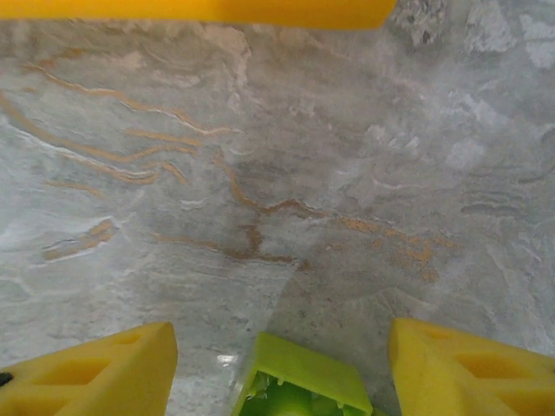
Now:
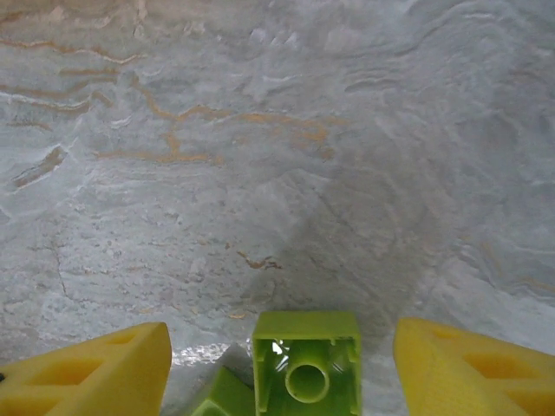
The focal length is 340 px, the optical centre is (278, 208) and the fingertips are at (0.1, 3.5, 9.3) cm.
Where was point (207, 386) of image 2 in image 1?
out of view
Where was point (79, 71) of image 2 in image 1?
[149, 134]
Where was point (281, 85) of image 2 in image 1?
[392, 193]
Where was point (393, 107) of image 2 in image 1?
[508, 237]
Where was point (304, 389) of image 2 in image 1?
out of view
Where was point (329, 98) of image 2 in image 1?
[443, 216]
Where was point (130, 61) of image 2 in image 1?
[216, 134]
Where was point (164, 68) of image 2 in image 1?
[257, 150]
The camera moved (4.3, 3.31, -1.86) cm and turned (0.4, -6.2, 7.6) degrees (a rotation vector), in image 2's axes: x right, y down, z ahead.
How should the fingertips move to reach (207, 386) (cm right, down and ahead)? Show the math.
Match in image 1: out of view, so can't triangulate
Depth ≈ 12.1 cm
Right of the camera = (x − centre x) × depth ÷ focal length = (207 − 278) × 12.1 ÷ 340 = -2.5 cm
Down from the camera = (y − centre y) × depth ÷ focal length = (386 − 208) × 12.1 ÷ 340 = 6.3 cm
Offset = (right, down, depth) − fingertips = (-2.5, 6.3, 12.1) − (0.1, 3.5, 9.3) = (-2.6, 2.8, 2.8) cm
Between the fingers? no
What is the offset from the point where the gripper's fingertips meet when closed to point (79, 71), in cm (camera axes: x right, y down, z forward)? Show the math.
Match in image 1: (149, 134)
Lens distortion: small
Without the rotation = (149, 134) rotated by (-0.4, 6.2, -7.6) degrees = (182, 154)
Disparity in x = 182 − 79 = 103 px
Pixels from centre = 182 − 278 = -96 px
Depth = (focal length × move right − pixels from centre × move ahead) ÷ disparity = (340 × 4.3 − (-96) × (-1.86)) ÷ 103 = (1462 − 178.56) ÷ 103 = 1283.44 ÷ 103 = 12.5 cm
Right of the camera ≈ -7.5 cm
Down from the camera ≈ -5.1 cm
Offset = (right, down, depth) − fingertips = (-7.5, -5.1, 12.5) − (0.1, 3.5, 9.3) = (-7.6, -8.6, 3.2) cm
Between the fingers? no
